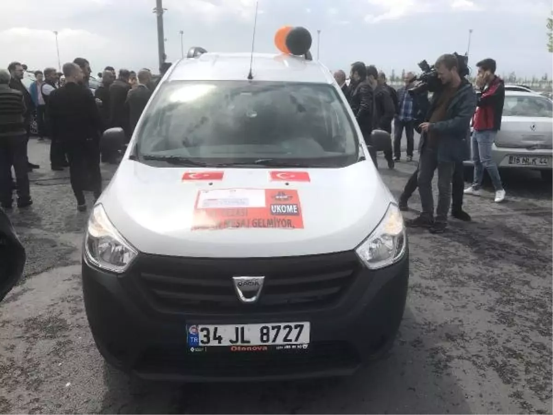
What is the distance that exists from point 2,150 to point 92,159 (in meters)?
1.13

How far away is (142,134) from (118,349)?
5.42 ft

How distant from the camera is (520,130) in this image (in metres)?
7.86

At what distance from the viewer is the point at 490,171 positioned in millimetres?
7258

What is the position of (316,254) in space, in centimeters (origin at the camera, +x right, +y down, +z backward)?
(19, 22, -255)

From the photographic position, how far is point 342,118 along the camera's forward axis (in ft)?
12.9

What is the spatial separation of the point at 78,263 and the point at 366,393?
3.08 metres

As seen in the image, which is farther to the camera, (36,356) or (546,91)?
(546,91)

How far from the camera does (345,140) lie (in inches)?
147

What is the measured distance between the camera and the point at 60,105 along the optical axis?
6621 millimetres

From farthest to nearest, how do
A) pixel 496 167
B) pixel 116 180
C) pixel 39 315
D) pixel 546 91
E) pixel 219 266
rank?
pixel 546 91, pixel 496 167, pixel 39 315, pixel 116 180, pixel 219 266

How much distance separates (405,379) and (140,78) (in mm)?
8218

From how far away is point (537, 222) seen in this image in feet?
21.1

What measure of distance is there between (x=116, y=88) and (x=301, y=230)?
27.2ft

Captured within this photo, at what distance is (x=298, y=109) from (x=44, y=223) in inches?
150

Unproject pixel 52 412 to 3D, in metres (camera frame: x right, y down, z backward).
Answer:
(-1.17, 1.07, -2.81)

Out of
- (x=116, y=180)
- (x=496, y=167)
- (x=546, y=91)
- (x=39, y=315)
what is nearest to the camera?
(x=116, y=180)

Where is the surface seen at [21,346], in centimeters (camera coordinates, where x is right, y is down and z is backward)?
(-165, 90, -348)

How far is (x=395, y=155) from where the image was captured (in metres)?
10.9

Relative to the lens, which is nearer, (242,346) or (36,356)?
(242,346)

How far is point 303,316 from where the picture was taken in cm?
253

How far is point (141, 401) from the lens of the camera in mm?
2887

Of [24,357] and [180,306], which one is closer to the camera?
[180,306]
